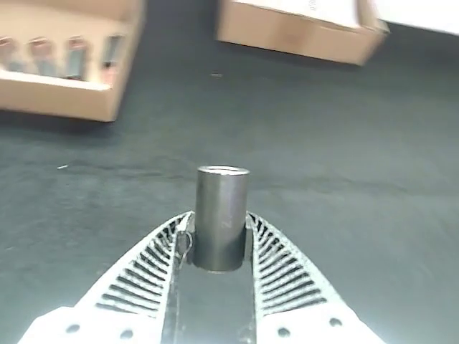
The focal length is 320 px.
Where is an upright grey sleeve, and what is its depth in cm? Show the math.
Location: (221, 211)
Edges: (195, 216), (244, 221)
Size in pixels = √((244 − 195)² + (221 − 216)²) = 49 px
True size ≈ 1.8 cm
Distance = focal length × true size / size in pixels = 320 × 1.8 / 49 = 11.8 cm
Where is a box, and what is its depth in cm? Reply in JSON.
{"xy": [301, 32], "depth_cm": 38.3}
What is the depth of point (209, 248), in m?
0.12
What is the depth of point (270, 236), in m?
0.11
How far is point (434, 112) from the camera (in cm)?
41.2
